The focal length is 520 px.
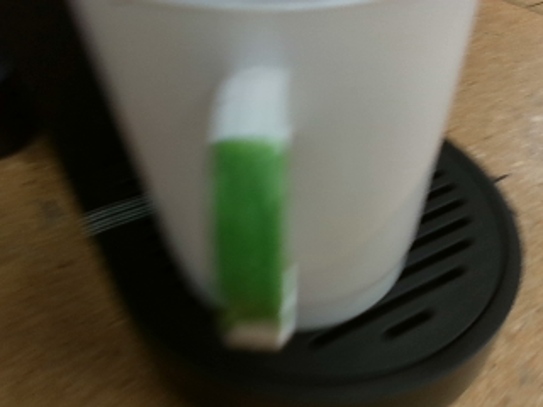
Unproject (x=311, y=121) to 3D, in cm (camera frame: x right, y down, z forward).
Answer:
(0.5, -1.2, 7.6)

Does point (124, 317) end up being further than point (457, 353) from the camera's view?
Yes

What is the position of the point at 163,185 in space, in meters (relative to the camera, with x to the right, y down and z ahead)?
(-0.022, -0.003, 0.099)

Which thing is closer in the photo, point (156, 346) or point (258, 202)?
point (258, 202)

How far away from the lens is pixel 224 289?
0.196ft

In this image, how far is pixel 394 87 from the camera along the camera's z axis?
0.250 feet

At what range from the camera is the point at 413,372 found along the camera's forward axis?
4.65 inches

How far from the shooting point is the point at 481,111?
0.781 ft

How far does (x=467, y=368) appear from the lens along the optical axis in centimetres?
12.3

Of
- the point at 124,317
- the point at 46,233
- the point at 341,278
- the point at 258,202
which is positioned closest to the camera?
the point at 258,202

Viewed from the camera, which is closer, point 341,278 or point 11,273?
point 341,278

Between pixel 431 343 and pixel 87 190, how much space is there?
4.30 inches

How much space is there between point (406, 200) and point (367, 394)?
4.4cm

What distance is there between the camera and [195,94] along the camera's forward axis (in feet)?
0.243

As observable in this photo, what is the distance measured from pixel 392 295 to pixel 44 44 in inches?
4.35

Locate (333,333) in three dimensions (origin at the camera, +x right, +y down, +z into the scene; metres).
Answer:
(0.013, 0.031, 0.125)

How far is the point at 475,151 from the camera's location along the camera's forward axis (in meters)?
0.217

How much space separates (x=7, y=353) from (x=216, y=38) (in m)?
0.133

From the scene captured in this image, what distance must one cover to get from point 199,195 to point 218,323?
0.144 ft

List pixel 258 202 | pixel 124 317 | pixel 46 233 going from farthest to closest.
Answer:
pixel 46 233, pixel 124 317, pixel 258 202

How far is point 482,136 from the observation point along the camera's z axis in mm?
225

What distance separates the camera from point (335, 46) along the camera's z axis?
0.220 ft
